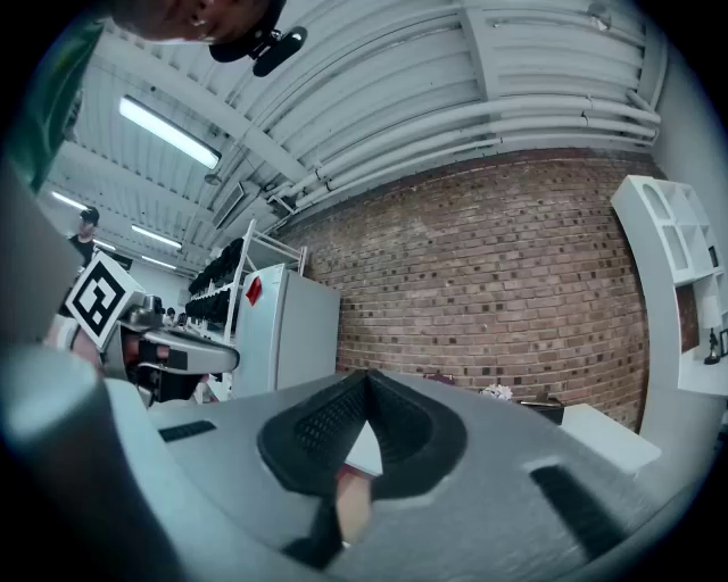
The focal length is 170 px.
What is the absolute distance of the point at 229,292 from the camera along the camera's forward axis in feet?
3.512

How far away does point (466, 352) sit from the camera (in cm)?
83.7

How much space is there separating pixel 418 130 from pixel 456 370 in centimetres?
161.3

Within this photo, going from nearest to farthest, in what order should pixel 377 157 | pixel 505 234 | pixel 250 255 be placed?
pixel 505 234 < pixel 377 157 < pixel 250 255

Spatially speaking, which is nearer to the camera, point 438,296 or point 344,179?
point 438,296

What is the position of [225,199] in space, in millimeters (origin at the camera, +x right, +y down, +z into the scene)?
(-1900, -1155, 1787)

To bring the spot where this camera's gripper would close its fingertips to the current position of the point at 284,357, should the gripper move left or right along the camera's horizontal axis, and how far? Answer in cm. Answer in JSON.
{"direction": "left", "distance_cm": 42.9}

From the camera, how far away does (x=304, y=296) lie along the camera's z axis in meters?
1.000

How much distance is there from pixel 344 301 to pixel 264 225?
1830mm

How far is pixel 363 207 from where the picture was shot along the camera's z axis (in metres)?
1.545

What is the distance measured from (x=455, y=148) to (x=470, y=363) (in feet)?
4.876

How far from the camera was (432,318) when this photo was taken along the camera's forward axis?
3.242 feet

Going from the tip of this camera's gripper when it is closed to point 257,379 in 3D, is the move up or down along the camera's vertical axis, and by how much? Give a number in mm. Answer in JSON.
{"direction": "down", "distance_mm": 457}

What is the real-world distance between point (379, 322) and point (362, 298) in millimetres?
233

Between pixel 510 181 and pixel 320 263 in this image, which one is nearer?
pixel 510 181

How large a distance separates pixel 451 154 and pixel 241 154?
2.166 metres

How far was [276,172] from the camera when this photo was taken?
1.716 metres

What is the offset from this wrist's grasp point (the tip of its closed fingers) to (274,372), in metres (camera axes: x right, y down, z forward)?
(-0.457, 0.391, 0.644)

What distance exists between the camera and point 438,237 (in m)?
1.098

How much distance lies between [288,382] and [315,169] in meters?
1.667

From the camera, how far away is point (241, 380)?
2.790 feet

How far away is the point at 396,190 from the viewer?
1397mm

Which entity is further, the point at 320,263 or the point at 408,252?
the point at 320,263

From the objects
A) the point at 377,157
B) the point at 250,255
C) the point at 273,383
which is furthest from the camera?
the point at 250,255

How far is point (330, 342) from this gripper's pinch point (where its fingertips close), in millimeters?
1132

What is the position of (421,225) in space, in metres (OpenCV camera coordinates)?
(0.404, -0.434, 1.184)

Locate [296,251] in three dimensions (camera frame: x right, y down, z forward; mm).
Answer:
(-706, -333, 1638)
